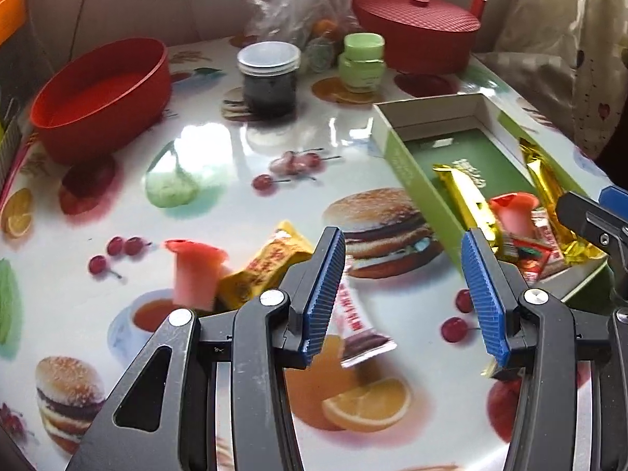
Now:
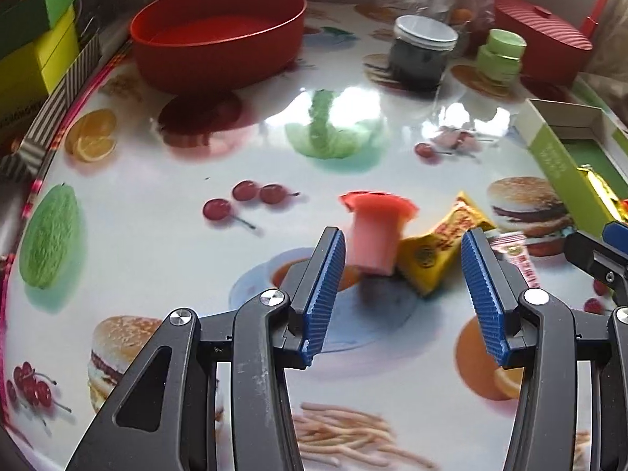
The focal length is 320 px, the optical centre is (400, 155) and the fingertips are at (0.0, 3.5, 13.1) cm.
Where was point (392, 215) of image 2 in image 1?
[200, 260]
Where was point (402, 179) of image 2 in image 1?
[234, 217]
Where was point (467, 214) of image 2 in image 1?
[280, 246]
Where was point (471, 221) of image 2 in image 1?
[284, 253]
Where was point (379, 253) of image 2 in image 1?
[189, 295]
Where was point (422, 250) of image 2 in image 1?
[238, 286]
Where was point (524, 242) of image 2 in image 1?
[353, 266]
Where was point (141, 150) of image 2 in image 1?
[48, 221]
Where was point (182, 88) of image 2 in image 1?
[74, 159]
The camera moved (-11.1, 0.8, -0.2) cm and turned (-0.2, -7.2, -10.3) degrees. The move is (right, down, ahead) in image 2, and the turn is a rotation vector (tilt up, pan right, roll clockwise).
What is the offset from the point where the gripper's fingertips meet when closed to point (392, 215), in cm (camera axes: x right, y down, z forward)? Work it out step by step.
In image 1: (200, 260)
Lens distortion: too large to triangulate
Estimated depth ≈ 18.0 cm
Right of the camera = (x − centre x) × depth ÷ focal length = (392 − 400) × 18.0 ÷ 320 = -0.5 cm
Down from the camera = (y − centre y) × depth ÷ focal length = (215 − 155) × 18.0 ÷ 320 = 3.4 cm
From the fingertips = (right, down, depth) − fingertips = (-0.5, 3.4, 18.0) − (0.0, 3.5, 13.1) = (-0.5, -0.1, 4.9) cm
Between the fingers? no
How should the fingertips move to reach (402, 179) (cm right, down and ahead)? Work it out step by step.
In image 1: (234, 217)
Lens distortion: too large to triangulate
Estimated depth ≈ 24.9 cm
Right of the camera = (x − centre x) × depth ÷ focal length = (402 − 400) × 24.9 ÷ 320 = 0.2 cm
Down from the camera = (y − centre y) × depth ÷ focal length = (179 − 155) × 24.9 ÷ 320 = 1.9 cm
From the fingertips = (right, down, depth) − fingertips = (0.2, 1.9, 24.9) − (0.0, 3.5, 13.1) = (0.2, -1.6, 11.8) cm
Between the fingers? no
